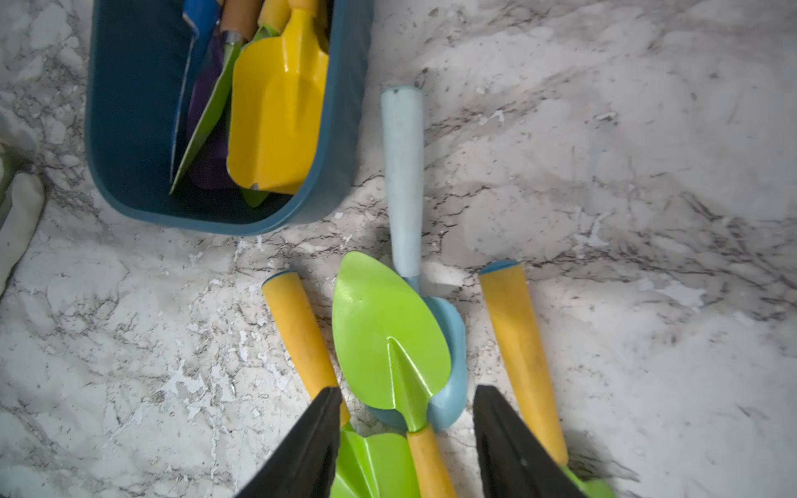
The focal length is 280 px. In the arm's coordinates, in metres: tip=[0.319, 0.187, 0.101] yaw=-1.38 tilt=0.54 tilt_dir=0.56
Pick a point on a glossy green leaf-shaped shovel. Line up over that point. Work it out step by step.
Glossy green leaf-shaped shovel: pixel (391, 348)
Spot straight below the gripper: (429, 338)
Gap right in the picture ~ -0.025 m
Gap up in the picture ~ -0.008 m
Picture right, in the arm's axes = (cos(yaw), sin(yaw)) = (cos(-1.38), sin(-1.38)) = (0.190, -0.982)
Picture up, in the arm's axes = (-sin(yaw), cos(yaw)) = (0.982, 0.190)
Move = gap right * picture right + gap up * picture up = -0.025 * (0.190, -0.982) + (-0.008) * (0.982, 0.190) = (-0.013, 0.023) m
Goal = tip + move = (0.319, 0.187) + (-0.013, 0.023) = (0.306, 0.210) m
Length of the move = sqrt((-0.013)**2 + 0.023**2) = 0.026 m
Already lined up (within 0.02 m)? 0.026 >= 0.02, so no
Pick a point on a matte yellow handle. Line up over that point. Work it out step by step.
Matte yellow handle: pixel (504, 289)
Spot straight below the gripper: (429, 338)
Gap right in the picture ~ 0.043 m
Gap up in the picture ~ 0.031 m
Picture right, in the arm's axes = (cos(yaw), sin(yaw)) = (cos(-1.38), sin(-1.38)) = (0.190, -0.982)
Picture up, in the arm's axes = (-sin(yaw), cos(yaw)) = (0.982, 0.190)
Move = gap right * picture right + gap up * picture up = 0.043 * (0.190, -0.982) + 0.031 * (0.982, 0.190) = (0.039, -0.036) m
Goal = tip + move = (0.319, 0.187) + (0.039, -0.036) = (0.358, 0.151) m
Length of the move = sqrt(0.039**2 + (-0.036)**2) = 0.053 m
Already lined up (within 0.02 m)? 0.053 >= 0.02, so no
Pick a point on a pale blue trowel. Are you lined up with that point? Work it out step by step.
Pale blue trowel: pixel (402, 99)
Spot straight below the gripper: (429, 338)
Gap right in the picture ~ -0.011 m
Gap up in the picture ~ 0.126 m
Picture right, in the arm's axes = (cos(yaw), sin(yaw)) = (cos(-1.38), sin(-1.38)) = (0.190, -0.982)
Picture up, in the arm's axes = (-sin(yaw), cos(yaw)) = (0.982, 0.190)
Move = gap right * picture right + gap up * picture up = -0.011 * (0.190, -0.982) + 0.126 * (0.982, 0.190) = (0.122, 0.035) m
Goal = tip + move = (0.319, 0.187) + (0.122, 0.035) = (0.441, 0.222) m
Length of the move = sqrt(0.122**2 + 0.035**2) = 0.127 m
Lined up (within 0.02 m)? 0.127 >= 0.02, so no
